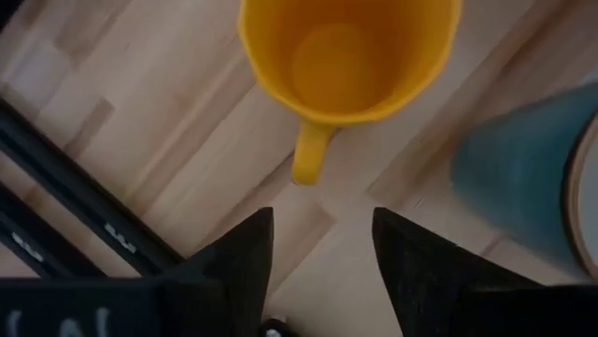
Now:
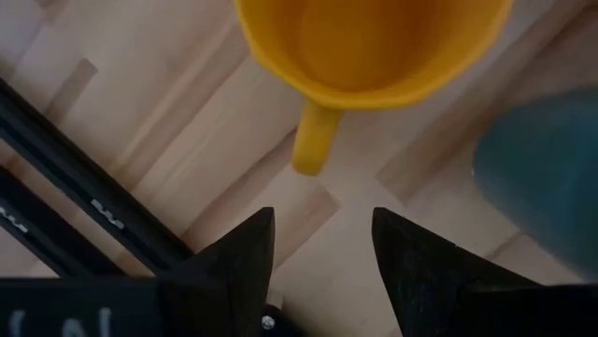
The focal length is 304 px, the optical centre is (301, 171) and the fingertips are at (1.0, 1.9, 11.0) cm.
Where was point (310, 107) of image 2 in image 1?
[305, 127]
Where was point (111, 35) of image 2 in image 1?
[128, 78]
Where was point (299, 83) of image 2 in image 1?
[296, 106]
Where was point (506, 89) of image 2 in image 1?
[471, 111]
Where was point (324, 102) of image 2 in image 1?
[318, 120]
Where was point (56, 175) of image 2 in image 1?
[73, 203]
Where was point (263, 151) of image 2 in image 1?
[264, 172]
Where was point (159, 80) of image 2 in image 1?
[169, 114]
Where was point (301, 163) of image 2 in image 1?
[299, 175]
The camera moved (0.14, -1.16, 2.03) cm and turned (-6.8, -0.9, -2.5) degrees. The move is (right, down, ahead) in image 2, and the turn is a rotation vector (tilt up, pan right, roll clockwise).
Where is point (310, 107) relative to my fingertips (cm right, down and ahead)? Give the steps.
Same point in image 1: (305, 127)
Lens distortion: small
Without the rotation = (305, 127) rotated by (6.8, 0.9, 2.5) degrees = (313, 90)
Parallax in y = 90 − 107 = -17 px
Pixels from centre = 90 − 171 = -81 px
Depth = (focal length × move down − pixels from centre × move ahead) ÷ parallax = (304 × (-1.16) − (-81) × 2.03) ÷ (-17) = (-352.64 − (-164.43)) ÷ (-17) = -188.21 ÷ (-17) = 11.1 cm
Right of the camera = (x − centre x) × depth ÷ focal length = (310 − 301) × 11.1 ÷ 304 = 0.3 cm
Down from the camera = (y − centre y) × depth ÷ focal length = (107 − 171) × 11.1 ÷ 304 = -2.3 cm
From the fingertips = (right, down, depth) − fingertips = (0.3, -2.3, 11.1) − (1.0, 1.9, 11.0) = (-0.7, -4.2, 0.1) cm
Is that point where the fingertips would close? no
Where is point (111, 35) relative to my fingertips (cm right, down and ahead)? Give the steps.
Same point in image 1: (128, 78)
Lens distortion: small
Without the rotation = (128, 78) rotated by (6.8, 0.9, 2.5) degrees = (132, 30)
Parallax in x = 132 − 111 = 21 px
Pixels from centre = 132 − 301 = -169 px
Depth = (focal length × move right − pixels from centre × move ahead) ÷ parallax = (304 × 0.14 − (-169) × 2.03) ÷ 21 = (42.56 − (-343.07)) ÷ 21 = 385.63 ÷ 21 = 18.4 cm
Right of the camera ≈ -11.7 cm
Down from the camera ≈ -8.4 cm
From the fingertips = (right, down, depth) − fingertips = (-11.7, -8.4, 18.4) − (1.0, 1.9, 11.0) = (-12.7, -10.3, 7.4) cm
Is that point where the fingertips would close? no
